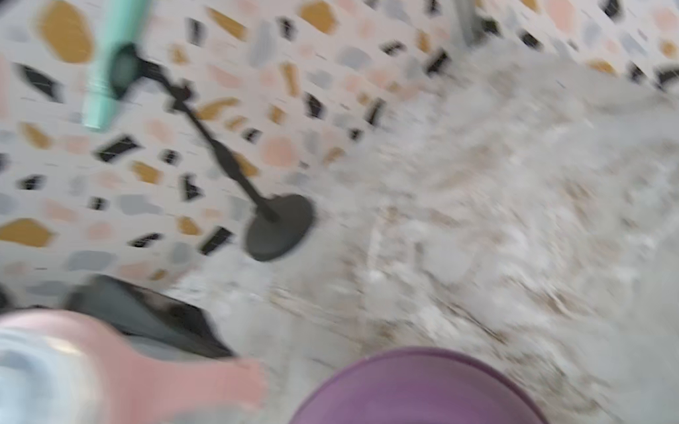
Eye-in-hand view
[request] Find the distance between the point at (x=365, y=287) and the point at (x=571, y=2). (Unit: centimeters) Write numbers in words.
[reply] Forty-eight centimetres
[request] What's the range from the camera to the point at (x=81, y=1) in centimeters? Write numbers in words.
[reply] Sixty-two centimetres
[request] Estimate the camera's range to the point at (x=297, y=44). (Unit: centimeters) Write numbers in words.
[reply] Seventy-four centimetres
